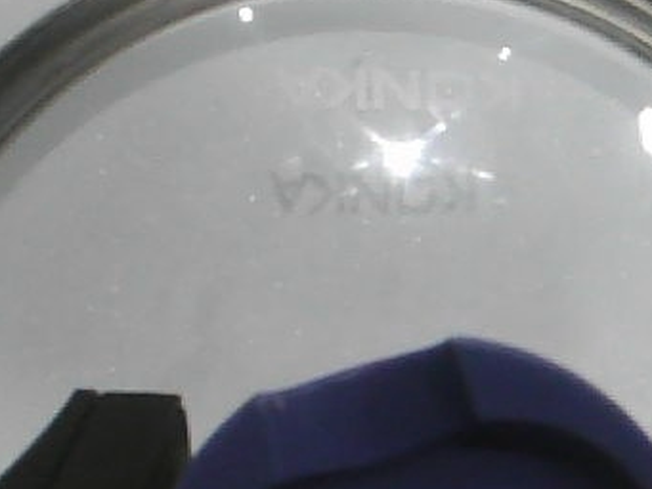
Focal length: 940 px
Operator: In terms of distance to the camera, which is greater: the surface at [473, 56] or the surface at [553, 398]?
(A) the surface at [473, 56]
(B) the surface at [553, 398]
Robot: A
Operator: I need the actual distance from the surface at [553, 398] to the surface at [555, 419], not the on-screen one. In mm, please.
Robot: 2 mm
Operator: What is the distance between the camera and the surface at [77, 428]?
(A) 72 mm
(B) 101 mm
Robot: B
